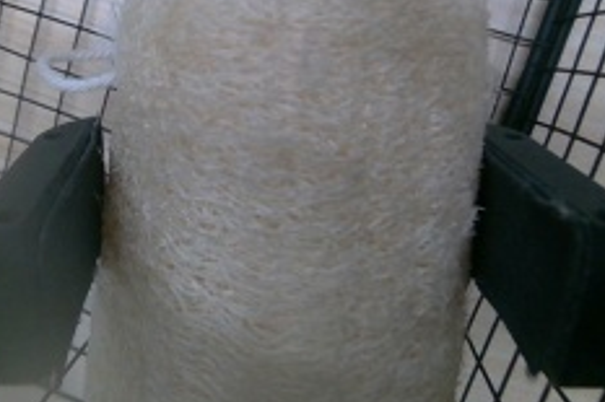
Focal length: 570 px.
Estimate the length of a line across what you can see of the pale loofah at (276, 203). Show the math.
Real size ≈ 5.2 cm
Edge pixels: (107, 191), (472, 217)
Size in the image = √((472 - 107)² + (217 - 191)²) = 366 px
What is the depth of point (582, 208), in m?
0.067
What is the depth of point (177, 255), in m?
0.074
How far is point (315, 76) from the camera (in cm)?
6.8
